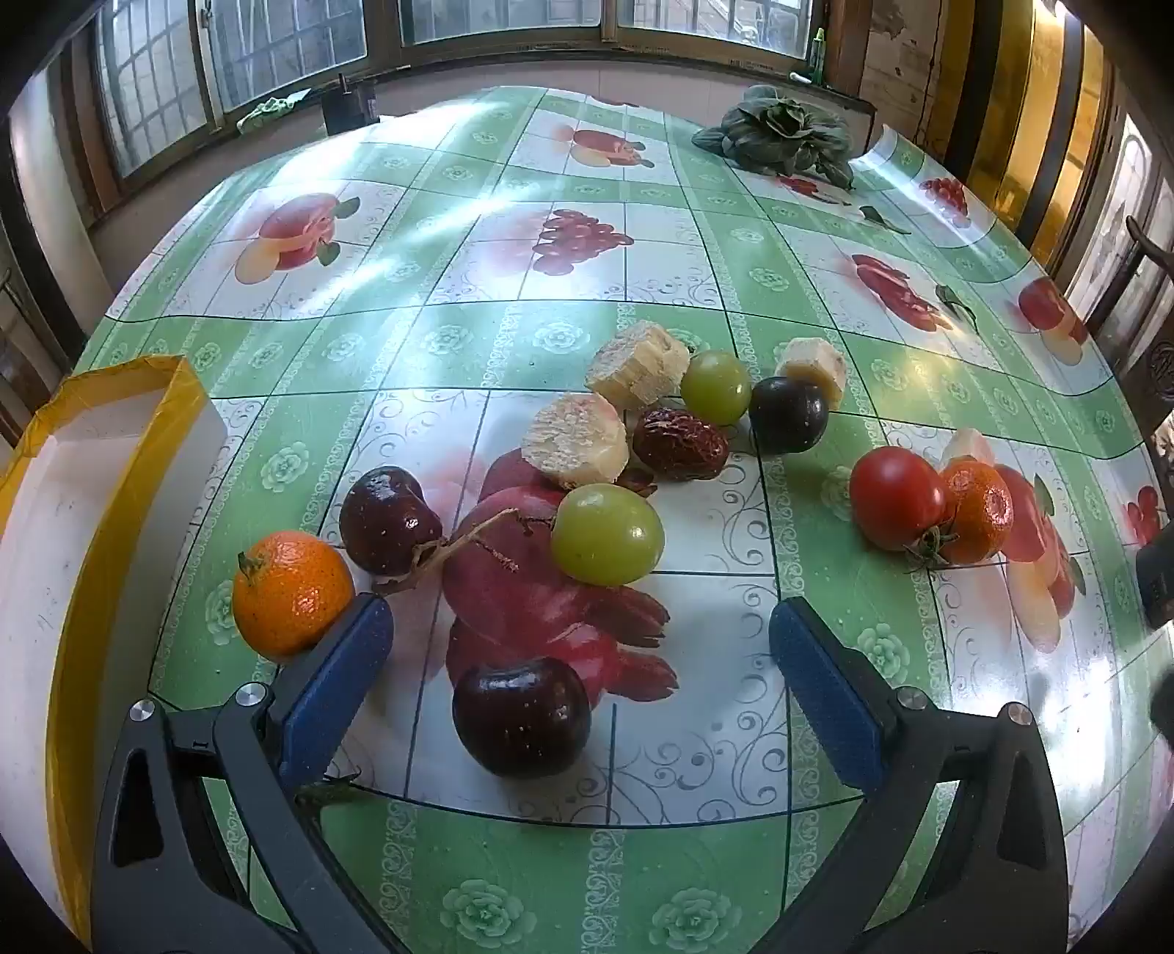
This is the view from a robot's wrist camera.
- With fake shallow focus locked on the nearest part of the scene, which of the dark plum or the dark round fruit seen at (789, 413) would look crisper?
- The dark plum.
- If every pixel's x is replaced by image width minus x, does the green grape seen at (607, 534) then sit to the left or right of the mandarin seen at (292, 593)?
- Left.
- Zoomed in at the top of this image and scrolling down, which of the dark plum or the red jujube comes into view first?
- The red jujube.
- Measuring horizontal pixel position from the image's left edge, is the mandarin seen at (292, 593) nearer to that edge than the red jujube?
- Yes.
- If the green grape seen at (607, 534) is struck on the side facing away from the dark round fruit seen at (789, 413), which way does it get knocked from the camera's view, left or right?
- Right.
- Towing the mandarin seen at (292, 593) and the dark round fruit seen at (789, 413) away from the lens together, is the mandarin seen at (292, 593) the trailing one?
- Yes.
